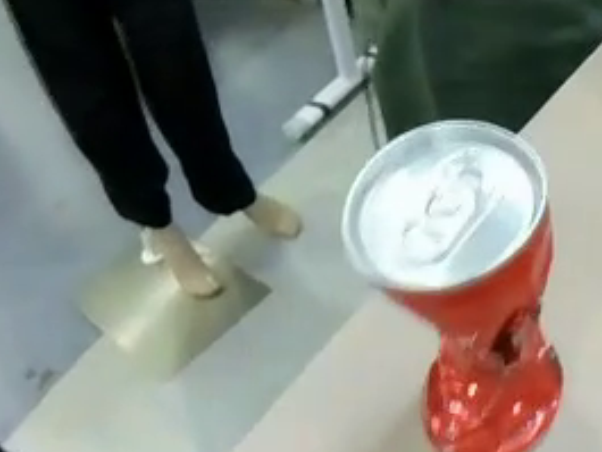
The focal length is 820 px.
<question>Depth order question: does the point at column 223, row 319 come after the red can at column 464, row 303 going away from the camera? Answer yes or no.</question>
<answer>Yes.</answer>
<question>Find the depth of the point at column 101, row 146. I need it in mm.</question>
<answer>1430 millimetres.</answer>
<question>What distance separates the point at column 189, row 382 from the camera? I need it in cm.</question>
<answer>152.9 centimetres.</answer>
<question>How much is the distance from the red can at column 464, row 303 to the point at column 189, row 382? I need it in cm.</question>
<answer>138.7 centimetres.</answer>
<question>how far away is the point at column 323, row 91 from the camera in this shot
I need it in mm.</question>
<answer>2137 millimetres.</answer>
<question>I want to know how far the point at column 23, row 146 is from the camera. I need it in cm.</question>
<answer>244.8 centimetres.</answer>
